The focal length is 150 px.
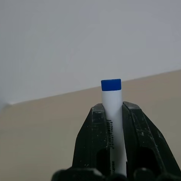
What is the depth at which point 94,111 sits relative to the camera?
8.1cm

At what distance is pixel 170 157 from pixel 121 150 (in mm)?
36

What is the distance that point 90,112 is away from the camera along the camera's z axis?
0.263 ft

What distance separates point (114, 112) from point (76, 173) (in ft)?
0.15

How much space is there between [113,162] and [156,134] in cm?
3.7

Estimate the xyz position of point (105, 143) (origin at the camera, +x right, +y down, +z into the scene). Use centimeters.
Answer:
(0.6, 2.2, 6.1)

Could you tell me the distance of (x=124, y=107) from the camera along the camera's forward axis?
3.35 inches

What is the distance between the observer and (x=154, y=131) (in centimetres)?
6.5

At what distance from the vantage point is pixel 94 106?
0.09 m

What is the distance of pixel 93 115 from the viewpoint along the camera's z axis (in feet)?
0.25

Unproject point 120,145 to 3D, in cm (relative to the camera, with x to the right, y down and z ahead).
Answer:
(1.8, 3.4, 8.9)

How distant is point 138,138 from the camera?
6.2 cm

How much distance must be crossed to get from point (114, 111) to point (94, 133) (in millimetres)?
28

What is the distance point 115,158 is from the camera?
89 millimetres

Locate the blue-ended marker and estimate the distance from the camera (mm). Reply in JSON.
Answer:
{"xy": [111, 113], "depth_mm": 90}
